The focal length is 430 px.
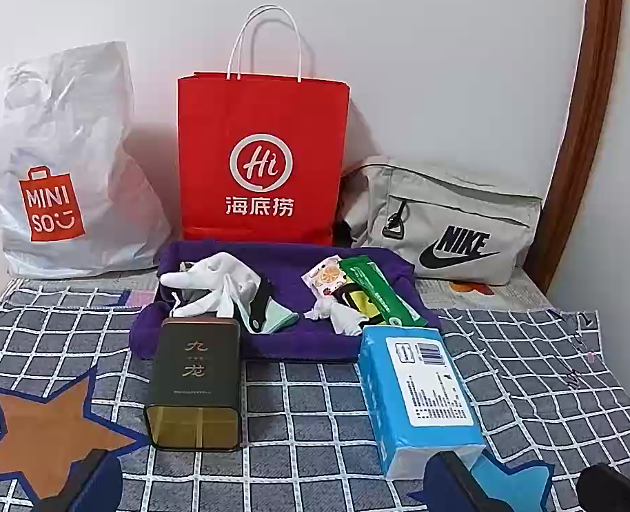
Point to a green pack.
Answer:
(375, 289)

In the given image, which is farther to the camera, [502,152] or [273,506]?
[502,152]

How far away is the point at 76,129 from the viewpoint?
43.5cm

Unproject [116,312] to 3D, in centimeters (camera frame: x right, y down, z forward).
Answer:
(-25.0, 6.4, 49.2)

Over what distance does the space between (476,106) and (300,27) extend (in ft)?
1.099

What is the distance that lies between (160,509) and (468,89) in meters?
0.763

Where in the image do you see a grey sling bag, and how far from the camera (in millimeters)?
(444, 220), 637 millimeters

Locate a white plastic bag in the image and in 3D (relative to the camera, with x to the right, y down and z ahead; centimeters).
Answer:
(58,166), at (-30.2, -12.3, 44.0)

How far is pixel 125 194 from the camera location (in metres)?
0.507

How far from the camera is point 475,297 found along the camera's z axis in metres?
0.650

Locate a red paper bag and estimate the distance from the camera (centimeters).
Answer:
(262, 151), 56.8 centimeters

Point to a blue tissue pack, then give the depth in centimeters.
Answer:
(418, 394), 36.1 centimeters

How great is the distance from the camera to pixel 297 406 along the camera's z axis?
1.326 feet

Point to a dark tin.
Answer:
(196, 386)

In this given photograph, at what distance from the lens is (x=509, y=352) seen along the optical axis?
536 mm

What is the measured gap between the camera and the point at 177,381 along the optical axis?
12.93 inches

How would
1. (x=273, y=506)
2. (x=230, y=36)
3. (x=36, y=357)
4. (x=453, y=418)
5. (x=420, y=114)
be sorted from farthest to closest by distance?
(x=420, y=114)
(x=230, y=36)
(x=36, y=357)
(x=453, y=418)
(x=273, y=506)

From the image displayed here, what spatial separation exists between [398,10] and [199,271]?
0.524 meters

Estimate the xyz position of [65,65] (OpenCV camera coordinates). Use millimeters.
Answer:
(-271, -235, 390)

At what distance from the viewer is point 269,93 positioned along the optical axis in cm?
53.4

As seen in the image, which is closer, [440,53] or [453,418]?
[453,418]

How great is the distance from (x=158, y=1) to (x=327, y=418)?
630mm

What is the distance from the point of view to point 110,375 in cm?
39.2
